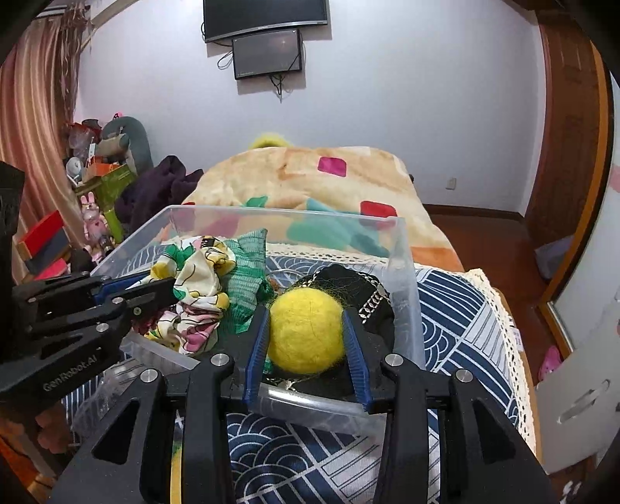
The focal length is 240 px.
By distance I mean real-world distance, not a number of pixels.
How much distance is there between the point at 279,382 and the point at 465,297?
7.45 inches

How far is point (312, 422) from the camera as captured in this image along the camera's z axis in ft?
0.378

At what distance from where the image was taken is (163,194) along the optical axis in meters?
0.635

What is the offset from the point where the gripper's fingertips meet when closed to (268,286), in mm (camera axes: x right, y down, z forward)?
(-25, -17, 34)

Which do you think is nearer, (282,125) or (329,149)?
(329,149)

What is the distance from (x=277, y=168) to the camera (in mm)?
680

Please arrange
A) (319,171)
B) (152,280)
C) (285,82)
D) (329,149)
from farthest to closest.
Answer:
(285,82), (329,149), (319,171), (152,280)

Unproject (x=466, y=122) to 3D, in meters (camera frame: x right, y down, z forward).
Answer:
(1.107, -0.914, 1.144)

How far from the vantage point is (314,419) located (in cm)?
10.8

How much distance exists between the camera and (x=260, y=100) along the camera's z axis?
1210mm

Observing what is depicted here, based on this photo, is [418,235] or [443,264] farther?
[418,235]

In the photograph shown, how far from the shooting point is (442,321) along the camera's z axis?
0.589ft

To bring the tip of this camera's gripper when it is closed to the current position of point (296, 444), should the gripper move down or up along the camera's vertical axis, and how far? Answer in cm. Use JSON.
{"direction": "down", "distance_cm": 8.4}

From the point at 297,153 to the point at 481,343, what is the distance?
2.361 ft

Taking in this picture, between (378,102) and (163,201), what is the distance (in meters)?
1.281

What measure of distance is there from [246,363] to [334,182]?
1.898 ft

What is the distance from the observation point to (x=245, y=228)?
0.778 ft

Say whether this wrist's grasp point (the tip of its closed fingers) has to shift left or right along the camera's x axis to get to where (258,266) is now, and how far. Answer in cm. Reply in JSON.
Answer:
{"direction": "left", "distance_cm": 3.2}

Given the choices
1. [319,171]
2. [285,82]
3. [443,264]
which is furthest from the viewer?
[285,82]

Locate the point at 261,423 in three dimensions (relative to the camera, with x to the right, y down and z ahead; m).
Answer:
(-0.028, 0.112, 0.132)

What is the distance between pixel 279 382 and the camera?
118 millimetres

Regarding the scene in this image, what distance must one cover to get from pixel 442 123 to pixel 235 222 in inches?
63.12

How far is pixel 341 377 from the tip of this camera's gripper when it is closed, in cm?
3.8

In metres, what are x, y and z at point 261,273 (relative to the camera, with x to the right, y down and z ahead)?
(-0.028, 0.011, 0.163)

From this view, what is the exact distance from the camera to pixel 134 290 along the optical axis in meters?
0.114

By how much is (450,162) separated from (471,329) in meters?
1.653

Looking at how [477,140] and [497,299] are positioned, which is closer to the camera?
[497,299]
